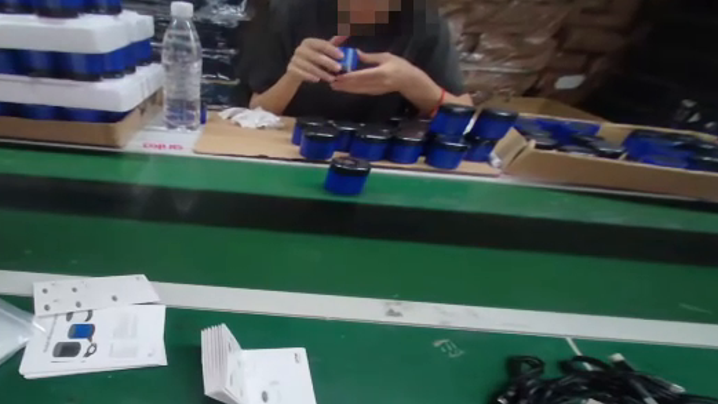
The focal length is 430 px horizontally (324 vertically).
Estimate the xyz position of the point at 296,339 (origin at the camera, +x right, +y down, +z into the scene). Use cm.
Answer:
(-4.8, 15.1, 34.9)

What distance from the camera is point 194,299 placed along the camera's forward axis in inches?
14.11

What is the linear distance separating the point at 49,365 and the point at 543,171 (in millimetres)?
808

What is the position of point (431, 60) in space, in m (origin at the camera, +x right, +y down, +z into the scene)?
(0.120, -0.343, 1.067)

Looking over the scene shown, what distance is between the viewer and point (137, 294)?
0.344 metres

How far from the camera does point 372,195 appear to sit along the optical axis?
72.2cm

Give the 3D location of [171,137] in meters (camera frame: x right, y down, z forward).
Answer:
(-0.333, -0.156, 0.795)

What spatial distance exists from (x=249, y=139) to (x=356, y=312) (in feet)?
1.832

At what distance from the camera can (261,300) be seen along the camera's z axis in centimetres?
38.5

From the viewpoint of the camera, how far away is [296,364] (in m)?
0.314

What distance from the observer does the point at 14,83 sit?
2.096 ft

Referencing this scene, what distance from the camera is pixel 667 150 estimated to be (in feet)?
3.313

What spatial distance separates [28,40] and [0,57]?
90 millimetres

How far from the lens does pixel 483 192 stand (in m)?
0.817

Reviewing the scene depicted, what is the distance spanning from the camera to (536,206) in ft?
2.629

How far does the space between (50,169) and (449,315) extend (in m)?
0.671
